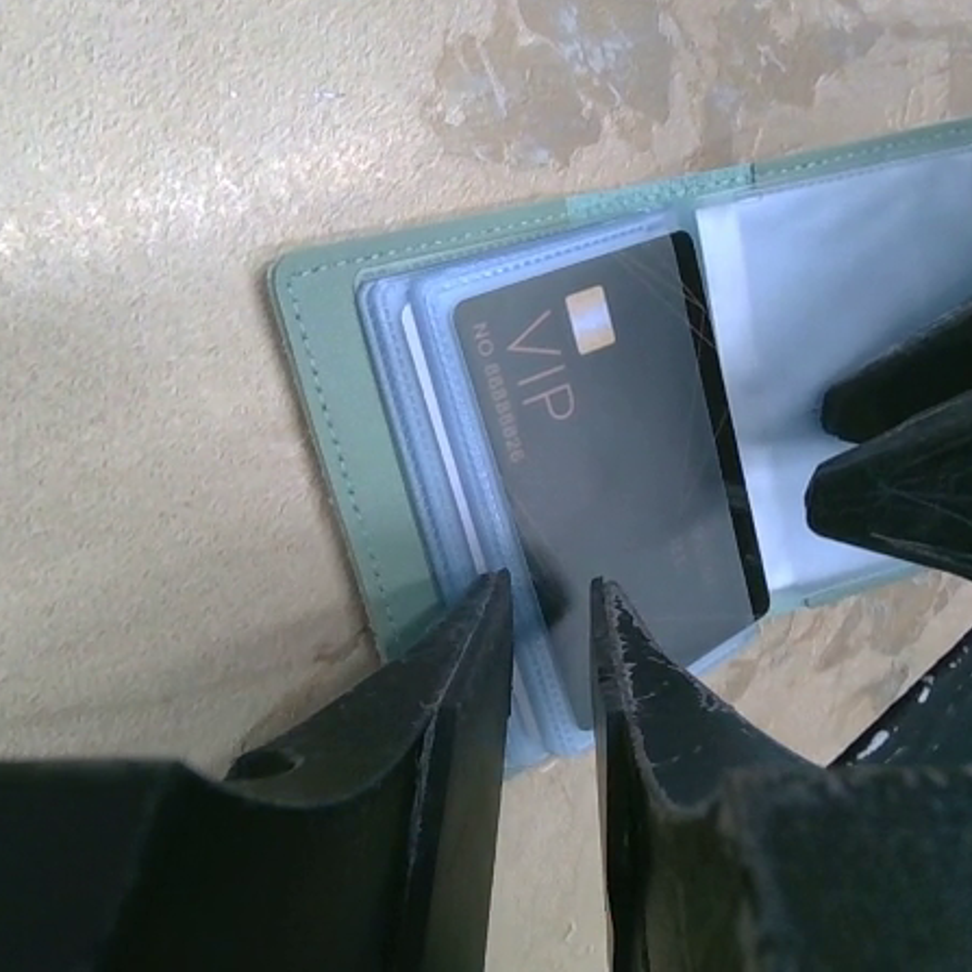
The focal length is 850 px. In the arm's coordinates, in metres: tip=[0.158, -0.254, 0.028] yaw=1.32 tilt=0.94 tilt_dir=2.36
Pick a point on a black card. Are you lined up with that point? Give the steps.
Black card: at (592, 353)
Where the gripper would land, going straight down: (521, 587)
Offset right in the picture ≈ 0.015 m
Offset up in the picture ≈ 0.043 m
Picture right, in the arm's axes = (cos(yaw), sin(yaw)) = (cos(1.32), sin(1.32)) = (0.248, 0.969)
Picture up, in the arm's axes = (-sin(yaw), cos(yaw)) = (-0.969, 0.248)
Move = offset right × picture right + offset up × picture up = 0.015 × (0.248, 0.969) + 0.043 × (-0.969, 0.248) = (-0.038, 0.025) m
New position = tip + move = (0.158, -0.254) + (-0.038, 0.025) = (0.120, -0.229) m
Length of the move = √((-0.038)² + 0.025²) = 0.045 m
Lined up (within 0.02 m)? 0.045 ≥ 0.02, so no
